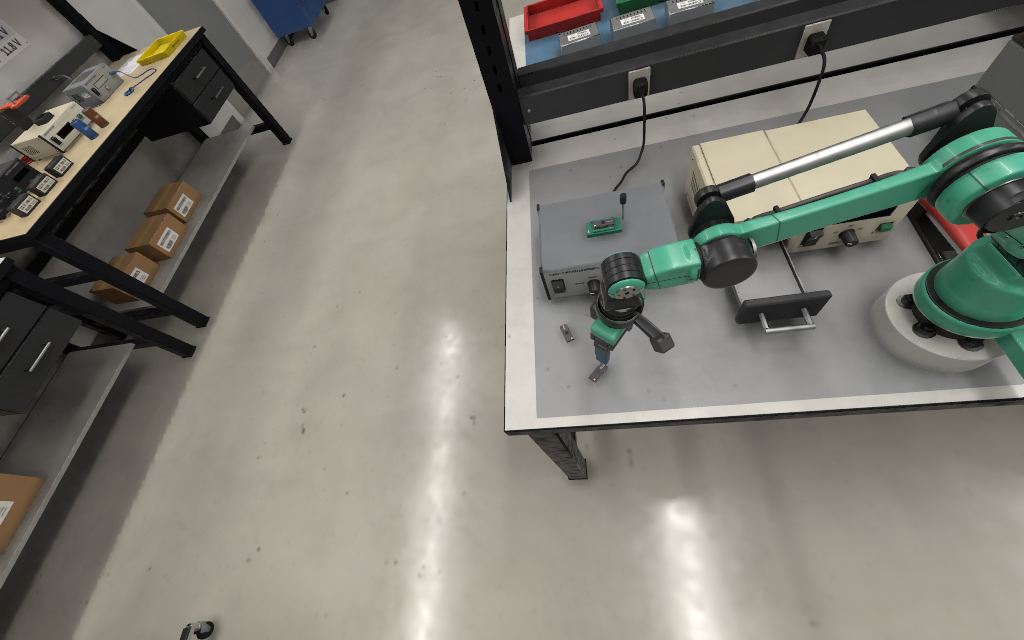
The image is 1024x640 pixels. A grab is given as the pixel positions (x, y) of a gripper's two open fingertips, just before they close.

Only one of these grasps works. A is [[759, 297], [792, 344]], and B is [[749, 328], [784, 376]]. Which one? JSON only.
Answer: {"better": "A", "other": "finger_hits_object"}

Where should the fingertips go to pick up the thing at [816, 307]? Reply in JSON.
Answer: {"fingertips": [[768, 295], [794, 344]]}

